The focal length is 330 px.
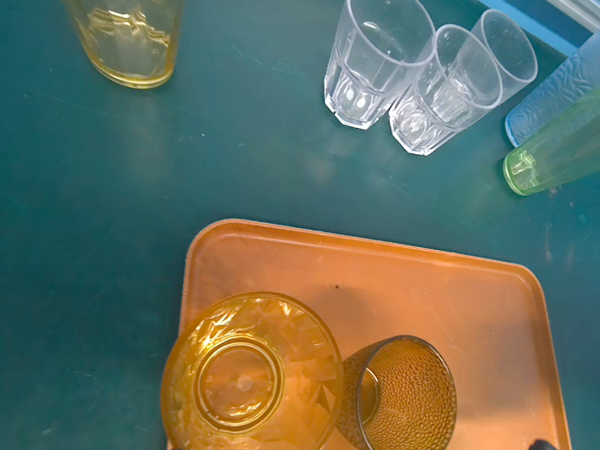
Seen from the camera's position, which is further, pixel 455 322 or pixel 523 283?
pixel 523 283

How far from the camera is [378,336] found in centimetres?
27.3

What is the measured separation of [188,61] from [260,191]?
118mm

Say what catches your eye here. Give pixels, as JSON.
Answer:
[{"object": "amber faceted glass", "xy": [245, 388]}]

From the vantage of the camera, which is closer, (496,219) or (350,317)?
(350,317)

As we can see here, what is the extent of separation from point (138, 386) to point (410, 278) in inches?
8.92

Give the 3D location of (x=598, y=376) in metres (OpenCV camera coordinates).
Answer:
(0.373, 0.175, 0.345)

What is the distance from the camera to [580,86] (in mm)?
350

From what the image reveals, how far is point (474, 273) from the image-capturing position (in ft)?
1.09

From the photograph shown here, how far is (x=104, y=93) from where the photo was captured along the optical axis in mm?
281

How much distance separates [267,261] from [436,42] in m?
0.22

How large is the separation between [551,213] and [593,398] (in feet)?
0.74

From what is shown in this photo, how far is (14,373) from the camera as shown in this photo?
20.6 centimetres

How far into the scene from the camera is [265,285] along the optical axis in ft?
0.85

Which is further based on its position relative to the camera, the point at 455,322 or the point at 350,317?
the point at 455,322

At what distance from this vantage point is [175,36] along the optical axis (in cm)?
27.2

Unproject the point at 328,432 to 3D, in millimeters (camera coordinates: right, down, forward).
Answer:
(14, 95, 154)

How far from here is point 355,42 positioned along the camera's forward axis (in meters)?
0.28
